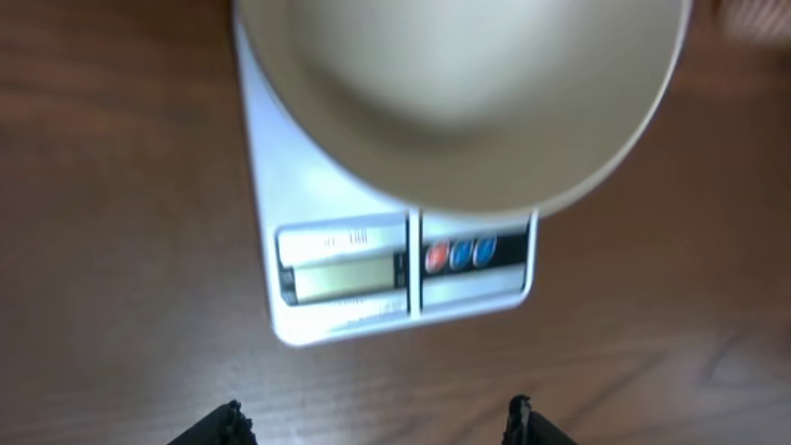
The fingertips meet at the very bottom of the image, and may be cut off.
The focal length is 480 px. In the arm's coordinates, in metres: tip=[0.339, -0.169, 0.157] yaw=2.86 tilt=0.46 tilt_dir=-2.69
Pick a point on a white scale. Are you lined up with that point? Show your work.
White scale: at (380, 266)
Going straight down, the gripper lands at: (274, 292)
Gap right in the image ~ 0.053 m
Gap up in the image ~ 0.010 m
Image right, in the arm's axes = (cos(yaw), sin(yaw)) = (cos(2.86), sin(2.86)) = (-0.961, 0.278)
Image up, in the arm's axes = (-sin(yaw), cos(yaw)) = (-0.278, -0.961)
Move = gap right * image right + gap up * image up = 0.053 * (-0.961, 0.278) + 0.010 * (-0.278, -0.961) = (-0.054, 0.005) m
Target = tip + move = (0.339, -0.169) + (-0.054, 0.005) = (0.285, -0.164) m
Length of the move = sqrt((-0.054)**2 + 0.005**2) = 0.054 m
Lined up (within 0.02 m)? 0.054 >= 0.02, so no
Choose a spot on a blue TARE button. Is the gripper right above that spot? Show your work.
Blue TARE button: at (485, 249)
Going straight down, the gripper lands at: (274, 292)
Gap right in the image ~ 0.113 m
Gap up in the image ~ 0.018 m
Image right, in the arm's axes = (cos(yaw), sin(yaw)) = (cos(2.86), sin(2.86)) = (-0.961, 0.278)
Image up, in the arm's axes = (-sin(yaw), cos(yaw)) = (-0.278, -0.961)
Move = gap right * image right + gap up * image up = 0.113 * (-0.961, 0.278) + 0.018 * (-0.278, -0.961) = (-0.114, 0.014) m
Target = tip + move = (0.339, -0.169) + (-0.114, 0.014) = (0.225, -0.155) m
Length of the move = sqrt((-0.114)**2 + 0.014**2) = 0.115 m
Lined up (within 0.02 m)? 0.115 >= 0.02, so no
